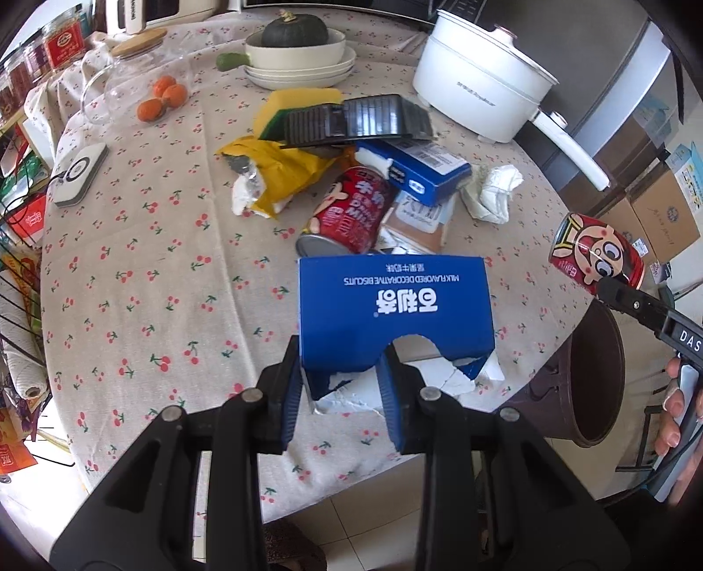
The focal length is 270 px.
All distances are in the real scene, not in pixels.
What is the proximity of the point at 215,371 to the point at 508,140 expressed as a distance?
1.745 feet

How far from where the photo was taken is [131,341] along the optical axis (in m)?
0.161

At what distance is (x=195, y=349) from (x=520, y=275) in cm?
31.2

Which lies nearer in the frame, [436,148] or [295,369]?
[295,369]

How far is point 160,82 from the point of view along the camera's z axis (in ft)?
0.853

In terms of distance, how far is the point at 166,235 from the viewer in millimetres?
202

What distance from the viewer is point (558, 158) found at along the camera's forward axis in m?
0.413

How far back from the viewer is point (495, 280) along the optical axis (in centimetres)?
23.2

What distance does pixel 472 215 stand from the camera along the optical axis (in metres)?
0.263

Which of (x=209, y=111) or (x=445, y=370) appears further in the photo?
(x=209, y=111)

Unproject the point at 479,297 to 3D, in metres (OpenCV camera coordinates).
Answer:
(0.063, 0.009, 0.111)

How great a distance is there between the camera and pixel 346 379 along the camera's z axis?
10.7cm

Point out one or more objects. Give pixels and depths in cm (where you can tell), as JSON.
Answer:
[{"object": "blue box", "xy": [393, 310], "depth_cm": 10.7}, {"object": "brown bin", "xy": [589, 374]}]

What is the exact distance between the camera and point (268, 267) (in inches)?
8.26

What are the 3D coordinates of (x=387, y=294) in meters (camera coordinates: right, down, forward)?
(0.019, 0.007, 0.108)

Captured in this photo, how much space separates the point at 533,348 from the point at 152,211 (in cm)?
38.9

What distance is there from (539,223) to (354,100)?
0.306 m

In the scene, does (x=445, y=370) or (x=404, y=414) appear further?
(x=445, y=370)
